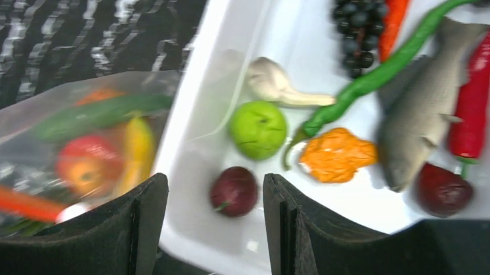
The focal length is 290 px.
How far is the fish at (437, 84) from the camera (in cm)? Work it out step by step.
Actual span ~ 18.7 cm
Endpoints: (379, 158), (485, 25)
Apparent span = sqrt((485 - 379)**2 + (158 - 25)**2) = 170 px
Distance from the camera = focal length * actual span / apparent span = 290 * 18.7 / 170 = 31.9 cm
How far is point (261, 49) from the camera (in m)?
0.36
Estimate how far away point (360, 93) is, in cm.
33.2
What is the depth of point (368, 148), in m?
0.33
